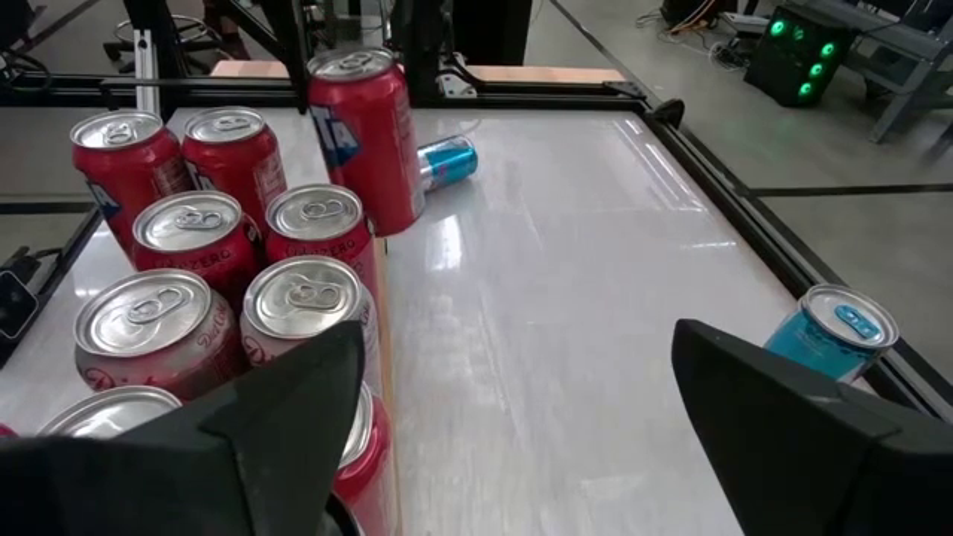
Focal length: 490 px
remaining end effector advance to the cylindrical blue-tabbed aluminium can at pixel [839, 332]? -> 15.9 cm
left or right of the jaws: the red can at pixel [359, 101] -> left
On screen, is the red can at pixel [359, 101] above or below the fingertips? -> above
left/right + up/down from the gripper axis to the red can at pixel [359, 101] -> 7.4 cm to the left and 4.7 cm up
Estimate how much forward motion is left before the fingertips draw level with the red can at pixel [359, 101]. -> 19.2 cm
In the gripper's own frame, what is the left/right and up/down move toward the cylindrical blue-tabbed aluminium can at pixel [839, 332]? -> 20.8 cm to the right and 8.1 cm down
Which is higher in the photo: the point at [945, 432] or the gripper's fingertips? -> the gripper's fingertips
